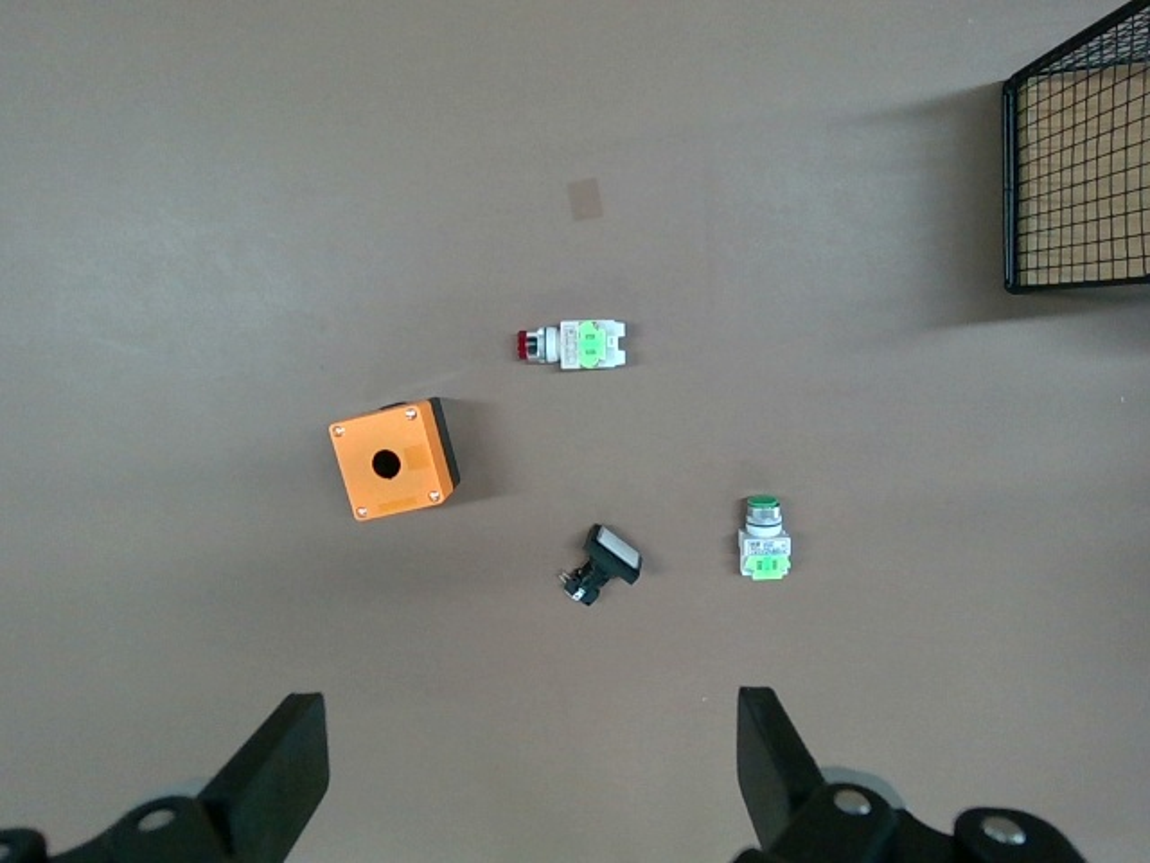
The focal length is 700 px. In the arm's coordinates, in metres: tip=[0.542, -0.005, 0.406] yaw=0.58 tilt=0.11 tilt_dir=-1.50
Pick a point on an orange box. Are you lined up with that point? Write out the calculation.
Orange box: at (392, 450)
Where the gripper would land: (595, 421)
Gap right in the image ≈ -0.147 m
Gap up in the image ≈ -0.010 m
Image right, in the arm's axes = (cos(yaw), sin(yaw)) = (cos(0.58), sin(0.58)) = (0.836, 0.548)
Image up, in the arm's axes = (-sin(yaw), cos(yaw)) = (-0.548, 0.836)
Move = gap right × image right + gap up × image up = -0.147 × (0.836, 0.548) + (-0.010) × (-0.548, 0.836) = (-0.117, -0.089) m
New position = tip + move = (0.542, -0.005) + (-0.117, -0.089) = (0.425, -0.094) m
Distance to move = √((-0.117)² + (-0.089)²) = 0.147 m
Lined up (within 0.02 m)? 0.147 ≥ 0.02, so no
